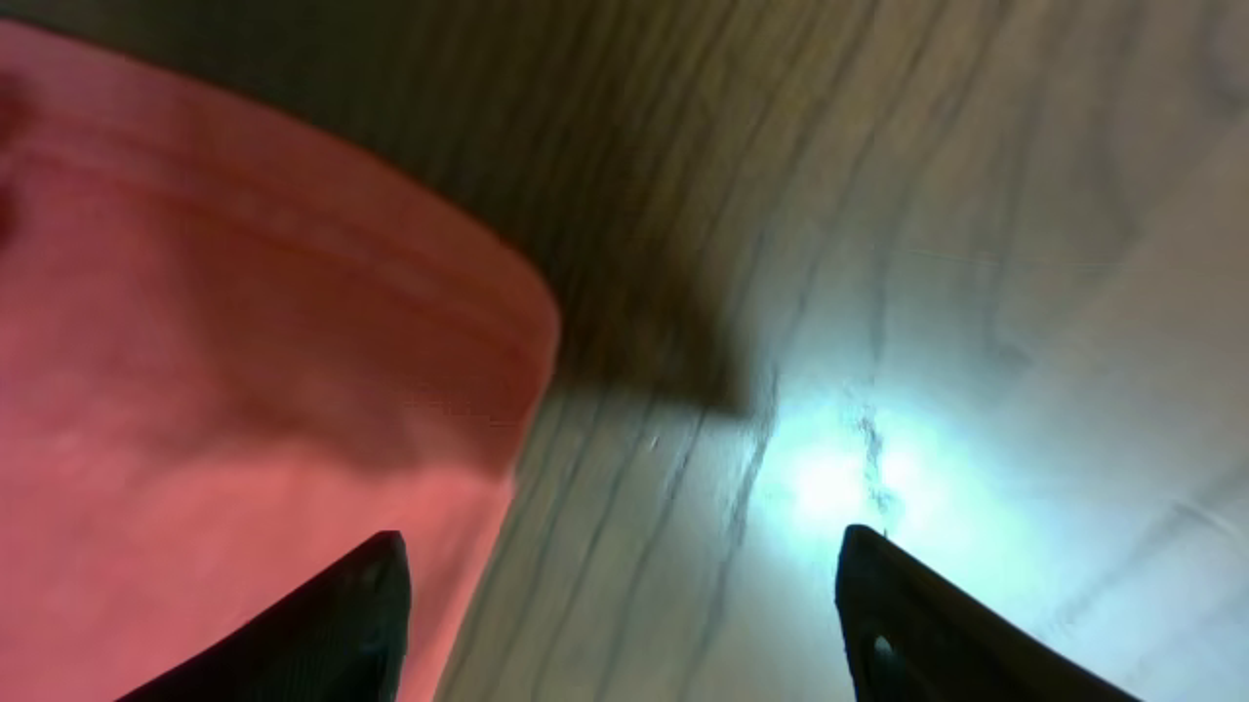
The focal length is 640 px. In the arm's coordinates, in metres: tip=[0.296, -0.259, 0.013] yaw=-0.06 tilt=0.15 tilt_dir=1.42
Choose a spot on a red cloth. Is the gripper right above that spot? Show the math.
Red cloth: pixel (280, 330)
Spot straight below the gripper: (616, 489)
Offset right in the image: about -0.060 m
Offset up in the image: about 0.031 m
Image right, in the arm's axes = (cos(yaw), sin(yaw)) = (cos(-0.06), sin(-0.06)) = (0.998, -0.060)
Image up, in the arm's axes = (-sin(yaw), cos(yaw)) = (0.060, 0.998)
Move = offset right * image right + offset up * image up = -0.060 * (0.998, -0.060) + 0.031 * (0.060, 0.998) = (-0.058, 0.035) m
Goal = tip + move = (0.296, -0.259) + (-0.058, 0.035) = (0.238, -0.224) m
Distance to move = sqrt((-0.058)^2 + 0.035^2) = 0.068 m
Lined up (within 0.02 m)? 0.068 >= 0.02, so no
